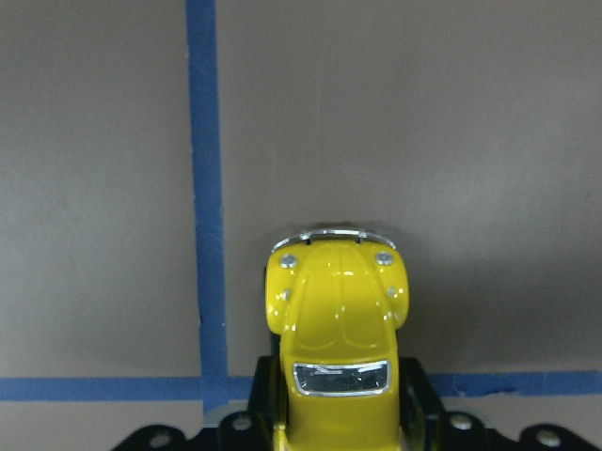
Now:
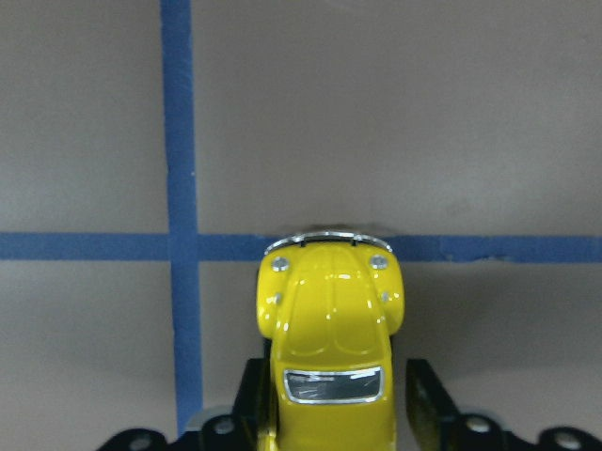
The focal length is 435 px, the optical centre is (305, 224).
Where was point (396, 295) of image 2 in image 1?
moved
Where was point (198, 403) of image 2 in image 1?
on the gripper
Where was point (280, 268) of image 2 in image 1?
moved
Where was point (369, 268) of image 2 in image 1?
moved
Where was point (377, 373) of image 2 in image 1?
moved
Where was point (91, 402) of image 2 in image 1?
out of view
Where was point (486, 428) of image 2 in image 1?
on the gripper
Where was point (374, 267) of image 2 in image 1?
moved
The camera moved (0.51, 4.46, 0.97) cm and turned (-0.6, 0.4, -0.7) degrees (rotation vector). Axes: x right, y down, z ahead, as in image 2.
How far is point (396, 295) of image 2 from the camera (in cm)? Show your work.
Match in image 1: it moved, so can't triangulate
Depth ≈ 14.6 cm
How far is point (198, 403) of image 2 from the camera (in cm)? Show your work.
Match in image 1: it moves with the camera, so can't triangulate
Depth ≈ 13.4 cm
